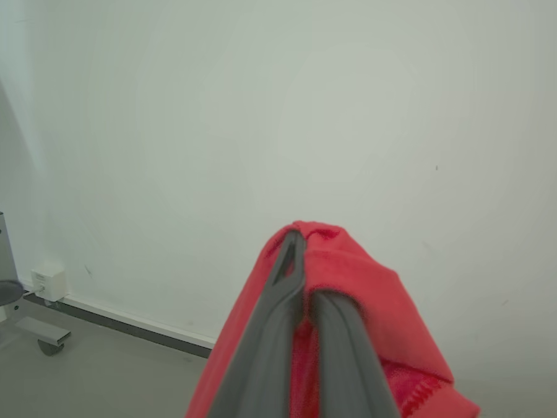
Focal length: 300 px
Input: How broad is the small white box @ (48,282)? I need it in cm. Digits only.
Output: 10.1
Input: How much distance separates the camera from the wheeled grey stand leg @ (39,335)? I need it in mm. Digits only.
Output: 763
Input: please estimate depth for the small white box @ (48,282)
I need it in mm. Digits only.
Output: 867
